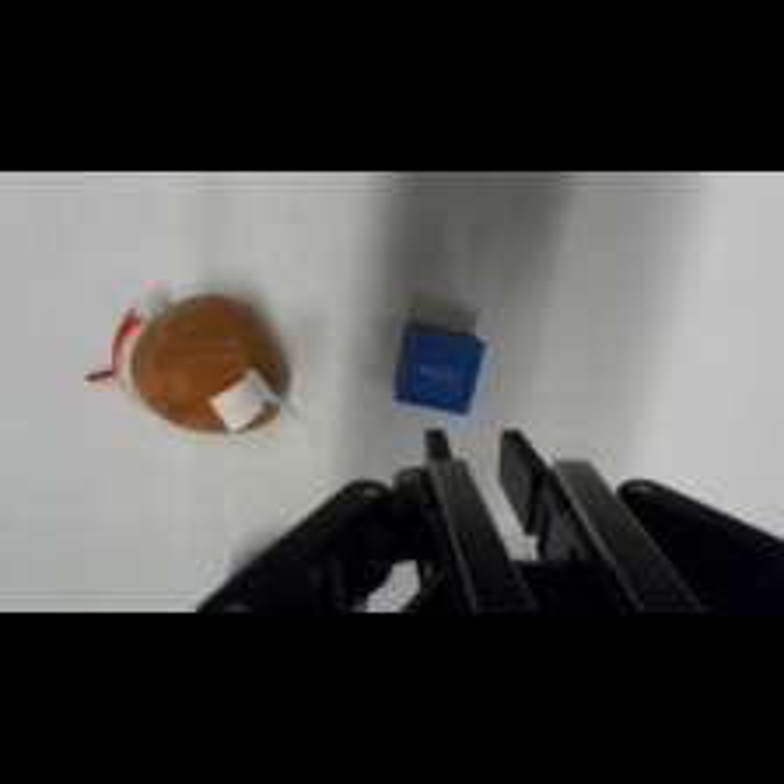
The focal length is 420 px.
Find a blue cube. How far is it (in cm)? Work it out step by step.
Location: (439, 365)
Endpoints: (427, 408), (447, 330)
Apparent size = sqrt((447 - 427)^2 + (408 - 330)^2) = 81 px
Physical size: about 5.7 cm
Depth = focal length * physical size / apparent size = 420 * 5.7 / 81 = 29.6 cm
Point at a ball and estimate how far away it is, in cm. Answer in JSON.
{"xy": [201, 362], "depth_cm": 27.4}
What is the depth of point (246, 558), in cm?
38.8
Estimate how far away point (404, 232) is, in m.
0.328
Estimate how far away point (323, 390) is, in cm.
35.4
